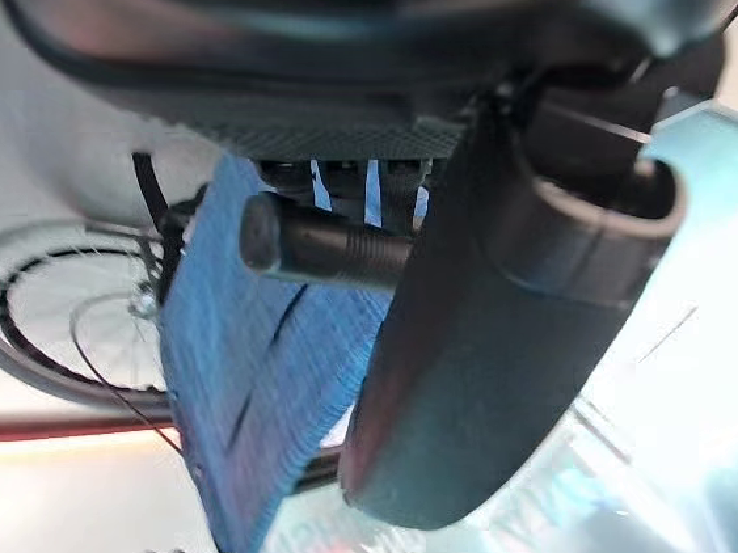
Find the depth of pixel <403, 233>. Measure in mm. 147 millimetres
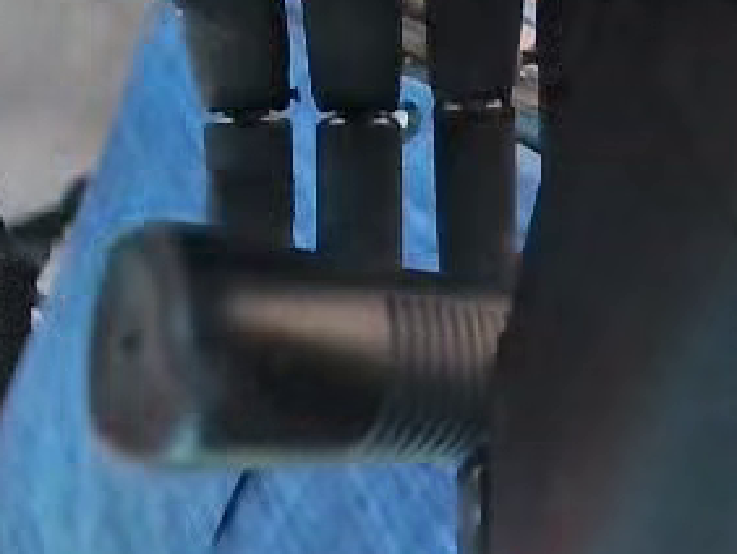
Find the depth of pixel <131, 254>. Measure in mm. 109 millimetres
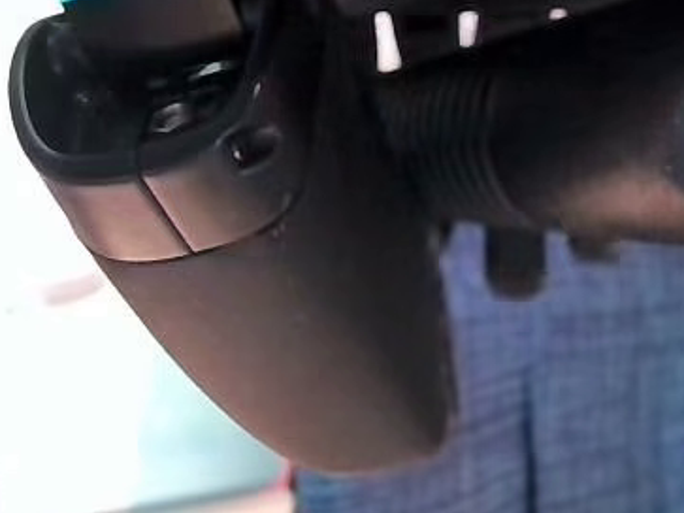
Find the depth of pixel <360, 6>. Measure in mm. 79 millimetres
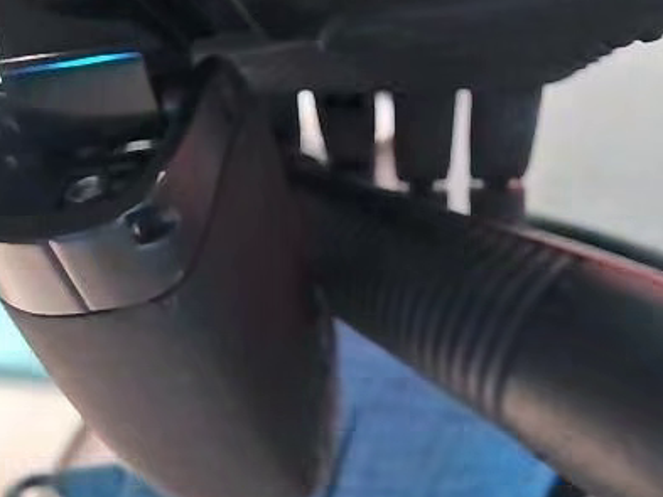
Find the depth of pixel <117, 137>. Measure in mm. 62 millimetres
